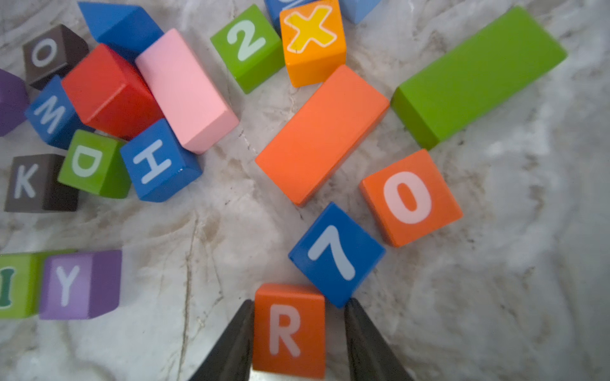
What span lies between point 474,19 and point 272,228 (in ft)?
0.462

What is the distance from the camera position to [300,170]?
0.094 metres

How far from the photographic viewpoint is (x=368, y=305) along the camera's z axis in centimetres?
9.6

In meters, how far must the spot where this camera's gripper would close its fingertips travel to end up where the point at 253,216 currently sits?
0.048

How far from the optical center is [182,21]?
0.440 ft

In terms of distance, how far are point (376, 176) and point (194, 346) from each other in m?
0.115

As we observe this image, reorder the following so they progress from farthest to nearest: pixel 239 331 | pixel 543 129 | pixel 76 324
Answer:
pixel 76 324
pixel 543 129
pixel 239 331

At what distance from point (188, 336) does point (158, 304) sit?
0.88 inches

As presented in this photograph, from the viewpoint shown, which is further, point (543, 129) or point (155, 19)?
point (155, 19)

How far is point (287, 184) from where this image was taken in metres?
0.095

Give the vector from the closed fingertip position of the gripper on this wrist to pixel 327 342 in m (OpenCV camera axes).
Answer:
(0.012, 0.014, 0.002)

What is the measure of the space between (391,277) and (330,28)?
109mm

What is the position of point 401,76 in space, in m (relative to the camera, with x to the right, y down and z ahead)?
(0.051, -0.053, 0.108)

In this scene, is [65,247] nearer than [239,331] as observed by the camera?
No

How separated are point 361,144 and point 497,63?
0.199ft

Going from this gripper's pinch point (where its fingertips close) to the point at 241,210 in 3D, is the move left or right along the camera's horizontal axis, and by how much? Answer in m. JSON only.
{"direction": "left", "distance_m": 0.031}

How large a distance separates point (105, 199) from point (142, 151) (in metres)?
0.045

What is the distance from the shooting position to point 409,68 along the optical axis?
0.108 metres

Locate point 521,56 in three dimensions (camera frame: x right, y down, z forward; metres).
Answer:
(0.090, -0.050, 0.087)

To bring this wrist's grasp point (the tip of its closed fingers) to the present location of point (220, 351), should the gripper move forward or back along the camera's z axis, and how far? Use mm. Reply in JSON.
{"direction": "back", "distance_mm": 29}

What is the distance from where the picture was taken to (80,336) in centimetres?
11.6

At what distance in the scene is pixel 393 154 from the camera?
10.3 cm

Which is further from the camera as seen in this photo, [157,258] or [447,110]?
[157,258]

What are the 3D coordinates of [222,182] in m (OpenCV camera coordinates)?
(-0.042, -0.004, 0.115)

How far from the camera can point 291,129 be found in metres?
0.098

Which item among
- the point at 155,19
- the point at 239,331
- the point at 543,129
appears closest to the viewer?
the point at 239,331

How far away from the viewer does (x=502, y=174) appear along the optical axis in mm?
95
